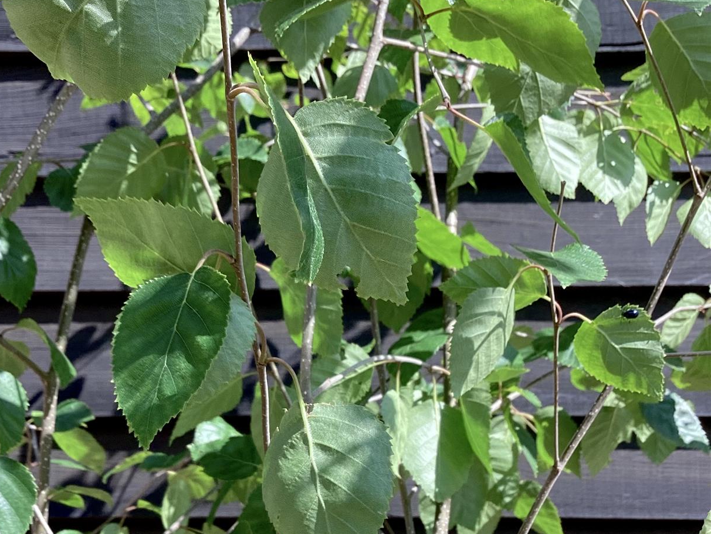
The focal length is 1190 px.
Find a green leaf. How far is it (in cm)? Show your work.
Location: (339, 199)
Endpoints: (304, 108), (379, 298)
Size in the image = sqrt((379 - 304)^2 + (298 - 108)^2) = 204 px
True size ≈ 7.5 cm
Depth = focal length * true size / size in the image = 1190 * 7.5 / 204 = 43.8 cm
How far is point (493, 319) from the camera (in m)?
0.51
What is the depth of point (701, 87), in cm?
51.2
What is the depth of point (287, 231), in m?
0.43
